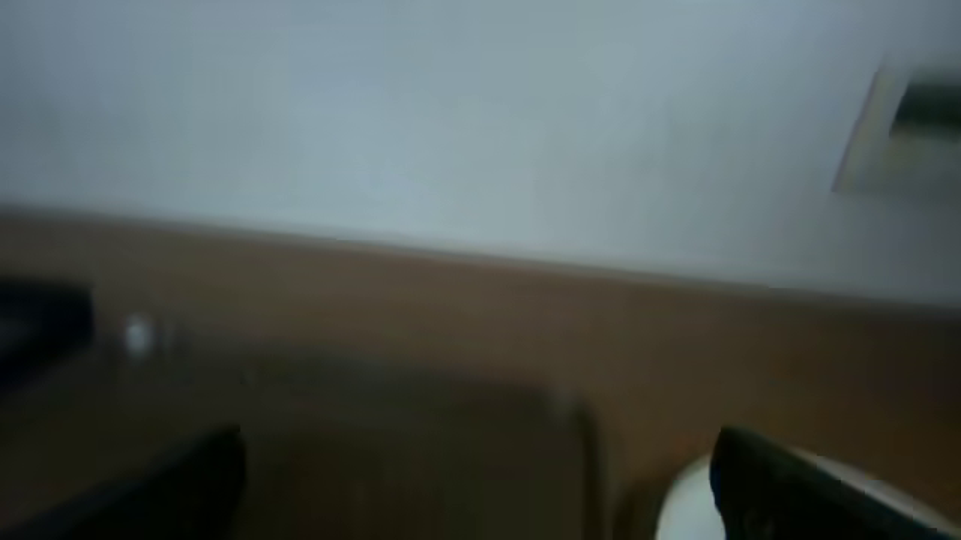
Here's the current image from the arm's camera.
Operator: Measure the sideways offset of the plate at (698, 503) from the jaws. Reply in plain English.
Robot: The lateral shift required before the jaws line up with the plate at (698, 503) is 13.1 centimeters to the right.
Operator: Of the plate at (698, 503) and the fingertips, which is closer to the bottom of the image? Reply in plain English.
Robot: The plate at (698, 503) is closer to the bottom edge than the fingertips.
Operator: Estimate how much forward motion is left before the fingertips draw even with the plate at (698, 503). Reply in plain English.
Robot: The along-axis distance from the fingertips to the plate at (698, 503) works out to 13.2 centimeters.
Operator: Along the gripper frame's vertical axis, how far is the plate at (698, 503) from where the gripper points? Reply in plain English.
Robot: The vertical component of the plate at (698, 503)'s offset from the gripper axis, in the wrist image, is 17.5 centimeters down.
